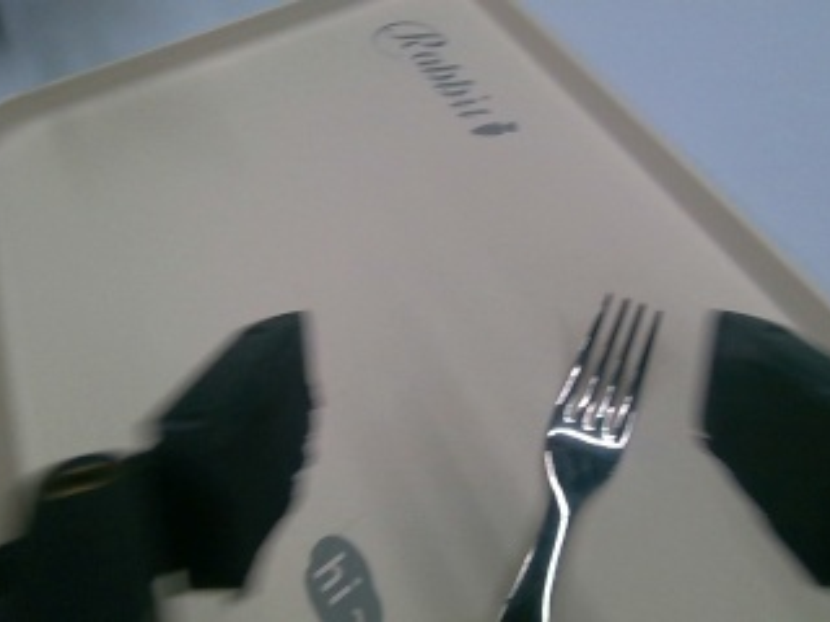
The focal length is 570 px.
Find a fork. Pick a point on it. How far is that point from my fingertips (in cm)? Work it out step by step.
Where the fingertips would meet: at (500, 343), depth ≈ 11.2 cm
Fork: at (592, 421), depth ≈ 18.5 cm
Forward = object depth - fingertip depth = 18.5 - 11.2 = 7.3 cm
Right of the fingertips ≈ 3.6 cm
Down from the fingertips ≈ 3.0 cm
Distance = √(forward² + right² + down²) = √(7.3² + 3.6² + 3.0²) = 8.7 cm
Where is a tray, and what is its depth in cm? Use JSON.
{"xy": [361, 161], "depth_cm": 24.7}
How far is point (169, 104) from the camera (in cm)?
27.0
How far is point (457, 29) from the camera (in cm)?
29.0
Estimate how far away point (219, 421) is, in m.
0.06
